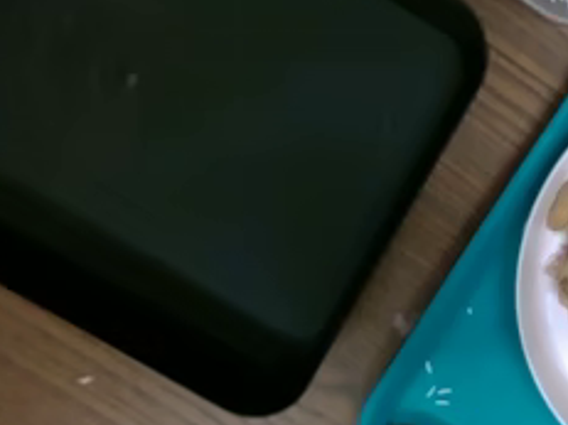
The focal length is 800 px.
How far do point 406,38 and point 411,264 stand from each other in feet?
0.31

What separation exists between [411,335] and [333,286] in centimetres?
4.3

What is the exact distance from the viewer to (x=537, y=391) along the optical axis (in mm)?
337

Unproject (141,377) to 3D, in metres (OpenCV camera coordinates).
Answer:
(-0.063, 0.076, 0.383)

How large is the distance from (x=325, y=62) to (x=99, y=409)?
18.8 centimetres

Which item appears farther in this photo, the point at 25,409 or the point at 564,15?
the point at 25,409

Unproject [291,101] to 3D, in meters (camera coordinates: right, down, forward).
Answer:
(0.005, -0.046, 0.355)

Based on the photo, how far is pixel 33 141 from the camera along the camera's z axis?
38.5 centimetres

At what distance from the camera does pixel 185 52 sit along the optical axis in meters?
0.36

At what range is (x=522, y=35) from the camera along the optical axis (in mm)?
331

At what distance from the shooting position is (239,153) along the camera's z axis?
0.36m

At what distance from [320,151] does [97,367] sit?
0.14m

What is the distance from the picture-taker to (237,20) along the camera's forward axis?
14.10 inches

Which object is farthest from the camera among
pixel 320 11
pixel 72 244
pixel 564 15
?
pixel 72 244

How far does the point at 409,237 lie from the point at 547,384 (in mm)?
88

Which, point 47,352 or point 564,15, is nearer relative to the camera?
point 564,15

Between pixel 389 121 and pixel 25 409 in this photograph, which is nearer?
pixel 389 121

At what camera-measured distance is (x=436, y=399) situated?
34.9cm

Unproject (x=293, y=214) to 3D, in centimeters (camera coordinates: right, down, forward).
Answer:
(0.6, 0.1, 35.8)

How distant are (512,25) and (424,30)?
0.04 m

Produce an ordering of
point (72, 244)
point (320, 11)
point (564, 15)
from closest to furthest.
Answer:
point (564, 15) < point (320, 11) < point (72, 244)

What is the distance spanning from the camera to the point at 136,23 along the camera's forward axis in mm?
369

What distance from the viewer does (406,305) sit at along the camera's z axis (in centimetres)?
35.1
